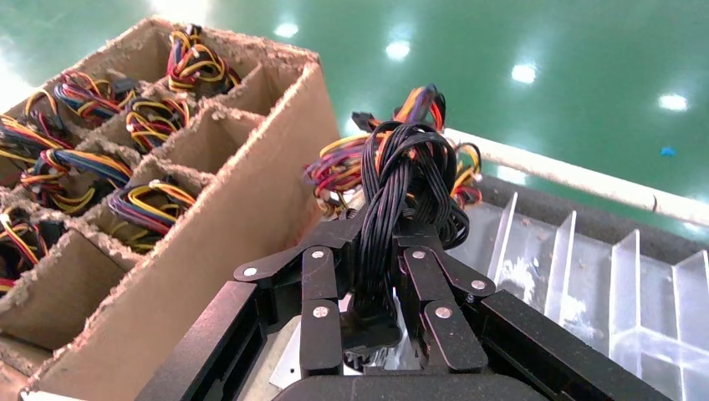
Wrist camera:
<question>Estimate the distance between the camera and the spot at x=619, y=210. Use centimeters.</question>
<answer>About 48 cm.</answer>
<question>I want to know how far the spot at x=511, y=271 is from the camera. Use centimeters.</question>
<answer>About 47 cm.</answer>
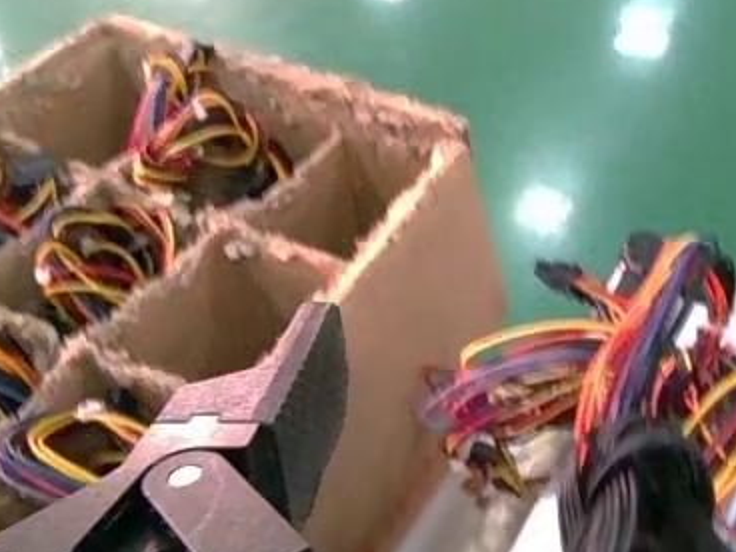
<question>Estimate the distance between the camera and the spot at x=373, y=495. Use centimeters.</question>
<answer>About 47 cm.</answer>
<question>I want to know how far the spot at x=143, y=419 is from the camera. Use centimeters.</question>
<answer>About 42 cm.</answer>
